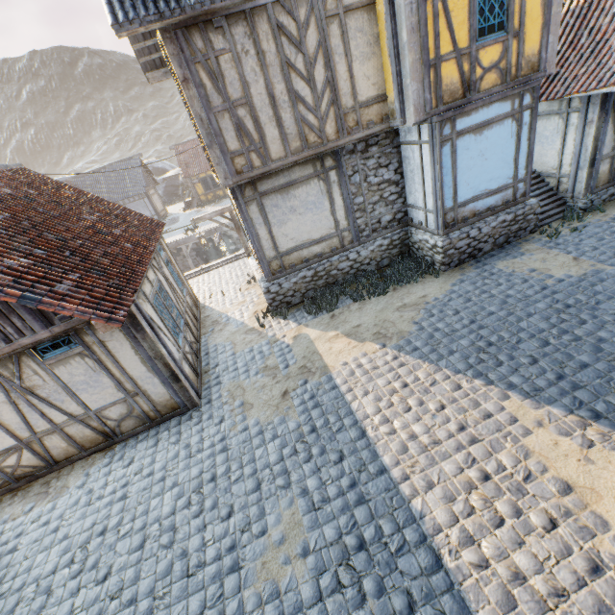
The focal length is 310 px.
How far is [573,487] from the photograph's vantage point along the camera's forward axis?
157 inches

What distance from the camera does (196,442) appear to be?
20.9ft

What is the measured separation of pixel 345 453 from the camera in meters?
5.26

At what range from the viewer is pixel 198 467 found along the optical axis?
19.2ft

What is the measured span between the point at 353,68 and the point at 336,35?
0.71 m

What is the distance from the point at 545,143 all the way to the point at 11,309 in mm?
14282

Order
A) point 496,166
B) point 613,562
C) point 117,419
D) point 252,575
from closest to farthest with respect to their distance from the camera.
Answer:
point 613,562
point 252,575
point 117,419
point 496,166

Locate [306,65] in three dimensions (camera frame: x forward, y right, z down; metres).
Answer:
(6.80, -0.03, -5.34)

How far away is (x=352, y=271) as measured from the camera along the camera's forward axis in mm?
9914

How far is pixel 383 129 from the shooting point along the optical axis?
7.85 meters

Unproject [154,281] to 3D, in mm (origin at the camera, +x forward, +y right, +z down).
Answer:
(7734, -3855, -665)

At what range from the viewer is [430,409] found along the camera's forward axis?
5484 millimetres

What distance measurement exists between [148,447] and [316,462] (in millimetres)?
3846

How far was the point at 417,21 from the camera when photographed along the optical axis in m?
6.30

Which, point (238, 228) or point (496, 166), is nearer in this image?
point (496, 166)

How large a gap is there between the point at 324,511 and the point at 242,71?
8.42 meters

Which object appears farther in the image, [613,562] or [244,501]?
[244,501]

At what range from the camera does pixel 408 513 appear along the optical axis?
4270 millimetres

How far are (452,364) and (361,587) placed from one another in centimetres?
400

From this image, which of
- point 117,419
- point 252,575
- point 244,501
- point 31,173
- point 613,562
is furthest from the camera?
point 31,173

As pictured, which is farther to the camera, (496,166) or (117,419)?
(496,166)

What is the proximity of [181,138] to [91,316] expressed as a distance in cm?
9151

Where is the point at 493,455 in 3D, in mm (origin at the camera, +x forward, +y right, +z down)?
(4574, 2766, 2208)
